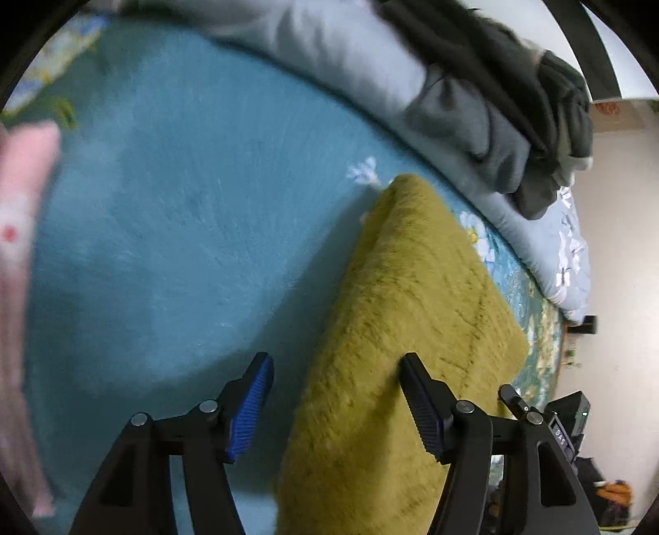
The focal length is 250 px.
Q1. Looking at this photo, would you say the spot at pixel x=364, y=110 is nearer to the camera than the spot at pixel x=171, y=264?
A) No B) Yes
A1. A)

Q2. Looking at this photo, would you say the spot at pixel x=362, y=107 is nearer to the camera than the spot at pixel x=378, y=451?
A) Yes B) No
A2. B)

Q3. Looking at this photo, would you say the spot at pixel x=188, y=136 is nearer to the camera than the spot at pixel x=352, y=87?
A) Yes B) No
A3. A)

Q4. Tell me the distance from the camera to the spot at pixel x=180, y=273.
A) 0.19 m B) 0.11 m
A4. B)

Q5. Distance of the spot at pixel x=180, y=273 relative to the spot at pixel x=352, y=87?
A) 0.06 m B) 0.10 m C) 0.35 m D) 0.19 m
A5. D)

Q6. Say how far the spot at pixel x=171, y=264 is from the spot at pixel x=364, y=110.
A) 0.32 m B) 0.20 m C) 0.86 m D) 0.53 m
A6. B)

